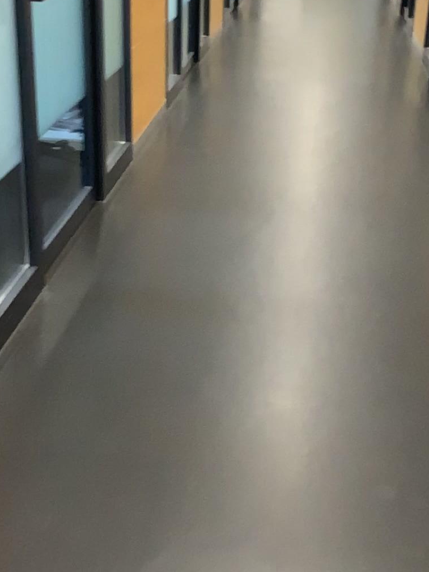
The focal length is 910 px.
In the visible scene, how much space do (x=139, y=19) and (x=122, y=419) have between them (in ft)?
9.10

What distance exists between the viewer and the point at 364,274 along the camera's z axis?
136 inches

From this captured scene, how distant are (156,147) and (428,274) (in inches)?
78.1

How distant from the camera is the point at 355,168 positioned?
465 centimetres

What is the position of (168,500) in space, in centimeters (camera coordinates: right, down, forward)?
(-11, 52, 226)

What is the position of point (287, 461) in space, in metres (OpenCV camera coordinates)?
(0.19, 0.46, 2.41)

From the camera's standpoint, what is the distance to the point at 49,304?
10.4 feet

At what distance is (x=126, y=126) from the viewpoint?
469cm

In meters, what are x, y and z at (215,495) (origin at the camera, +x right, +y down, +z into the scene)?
(0.00, 0.52, 2.28)

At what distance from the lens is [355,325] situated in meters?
3.09

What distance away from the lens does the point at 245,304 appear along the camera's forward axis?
321 cm

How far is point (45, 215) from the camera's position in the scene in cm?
374

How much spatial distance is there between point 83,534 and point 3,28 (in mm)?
1556

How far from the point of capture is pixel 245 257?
358 centimetres

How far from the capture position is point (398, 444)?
249 cm
